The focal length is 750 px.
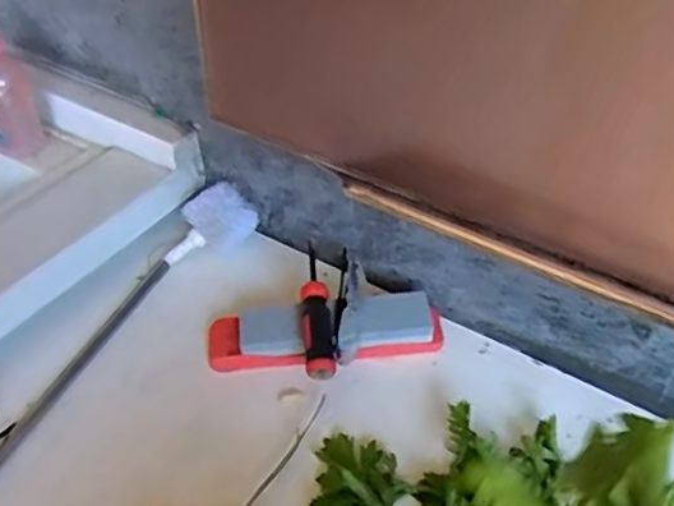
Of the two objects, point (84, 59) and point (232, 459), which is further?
point (84, 59)

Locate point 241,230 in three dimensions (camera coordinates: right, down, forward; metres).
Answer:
(-0.113, -0.027, 0.884)

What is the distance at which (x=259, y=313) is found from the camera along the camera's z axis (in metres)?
0.777

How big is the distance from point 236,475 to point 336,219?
30.7 cm

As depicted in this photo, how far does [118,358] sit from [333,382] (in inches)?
9.00

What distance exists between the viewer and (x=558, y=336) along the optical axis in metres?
0.745

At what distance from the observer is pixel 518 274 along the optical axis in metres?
0.741

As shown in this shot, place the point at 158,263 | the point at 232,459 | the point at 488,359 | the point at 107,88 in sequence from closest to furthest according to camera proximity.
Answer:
the point at 232,459 < the point at 488,359 < the point at 158,263 < the point at 107,88

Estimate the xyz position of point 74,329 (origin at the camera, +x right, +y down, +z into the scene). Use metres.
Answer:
(-0.297, 0.086, 0.840)

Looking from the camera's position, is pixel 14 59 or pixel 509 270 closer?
pixel 509 270

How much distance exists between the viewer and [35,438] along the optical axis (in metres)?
0.709

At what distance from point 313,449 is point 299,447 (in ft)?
0.043

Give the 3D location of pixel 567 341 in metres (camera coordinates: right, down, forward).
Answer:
(0.229, 0.088, 0.742)

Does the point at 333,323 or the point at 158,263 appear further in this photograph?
the point at 158,263

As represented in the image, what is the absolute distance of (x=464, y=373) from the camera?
30.55 inches

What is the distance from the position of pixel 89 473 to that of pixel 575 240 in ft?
1.809

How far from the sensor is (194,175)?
0.917 metres

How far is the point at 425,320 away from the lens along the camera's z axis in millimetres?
771

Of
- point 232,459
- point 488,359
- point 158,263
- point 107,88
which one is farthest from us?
point 107,88

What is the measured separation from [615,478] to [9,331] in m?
0.679

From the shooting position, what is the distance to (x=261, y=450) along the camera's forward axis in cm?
68.9

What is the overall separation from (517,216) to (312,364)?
45.3 cm

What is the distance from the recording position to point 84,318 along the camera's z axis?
84.8 centimetres
